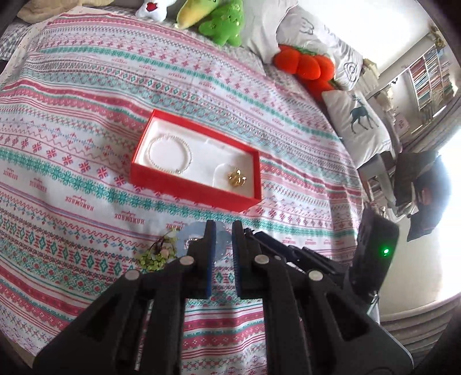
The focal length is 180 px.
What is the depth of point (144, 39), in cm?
29.5
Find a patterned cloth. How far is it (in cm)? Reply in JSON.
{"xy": [96, 233], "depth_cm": 16.4}
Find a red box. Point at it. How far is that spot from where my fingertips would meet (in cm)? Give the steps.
Where the fingertips would meet: at (222, 228), depth ≈ 13.1 cm
Red box: at (143, 176), depth ≈ 20.0 cm
Ahead = object depth − fingertip depth = 20.0 − 13.1 = 6.9 cm
Right of the fingertips ≈ -9.6 cm
Down from the fingertips ≈ -4.1 cm
Straight-line distance = √(ahead² + right² + down²) = √(6.9² + (-9.6)² + (-4.1)²) = 12.5 cm
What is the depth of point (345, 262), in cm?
35.2
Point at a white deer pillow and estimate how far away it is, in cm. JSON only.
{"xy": [365, 137], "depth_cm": 60.4}
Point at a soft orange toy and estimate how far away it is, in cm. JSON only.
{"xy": [314, 72], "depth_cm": 61.9}
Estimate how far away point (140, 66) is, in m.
0.295
